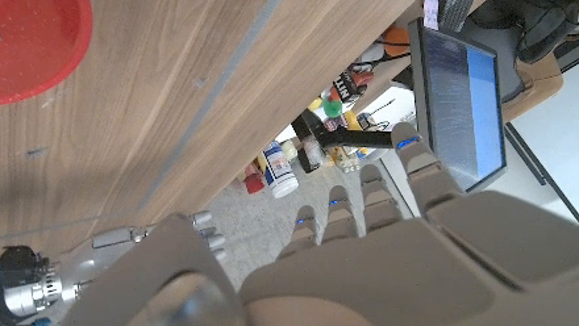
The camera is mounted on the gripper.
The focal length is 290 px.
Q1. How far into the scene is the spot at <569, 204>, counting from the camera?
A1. The spot at <569, 204> sits about 1.576m away.

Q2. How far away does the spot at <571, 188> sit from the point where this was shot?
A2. I'd estimate 1.568m.

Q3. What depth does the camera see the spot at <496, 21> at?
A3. The spot at <496, 21> sits about 1.329m away.

